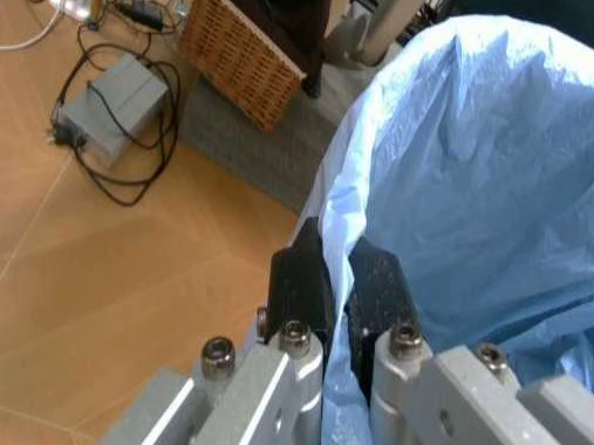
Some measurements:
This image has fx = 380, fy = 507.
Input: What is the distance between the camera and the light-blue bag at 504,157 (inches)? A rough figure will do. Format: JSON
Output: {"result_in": 7}
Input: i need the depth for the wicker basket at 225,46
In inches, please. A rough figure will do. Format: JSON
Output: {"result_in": 36}
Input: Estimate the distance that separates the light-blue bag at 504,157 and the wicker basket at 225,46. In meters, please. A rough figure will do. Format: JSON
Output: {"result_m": 0.86}
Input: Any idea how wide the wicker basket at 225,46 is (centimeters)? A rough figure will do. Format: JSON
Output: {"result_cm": 18}
